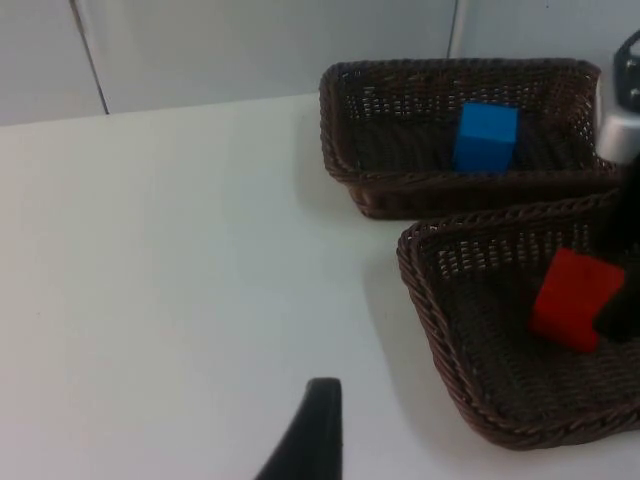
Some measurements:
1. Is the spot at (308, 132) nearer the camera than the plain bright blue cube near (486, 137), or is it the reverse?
plain bright blue cube near (486, 137)
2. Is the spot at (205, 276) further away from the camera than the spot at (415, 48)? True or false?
false
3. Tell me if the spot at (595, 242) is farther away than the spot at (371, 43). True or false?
false
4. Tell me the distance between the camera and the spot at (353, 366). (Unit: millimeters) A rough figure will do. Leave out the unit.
470
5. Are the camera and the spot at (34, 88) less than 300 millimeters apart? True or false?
false
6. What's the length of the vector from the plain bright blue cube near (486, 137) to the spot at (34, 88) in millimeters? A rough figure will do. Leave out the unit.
466
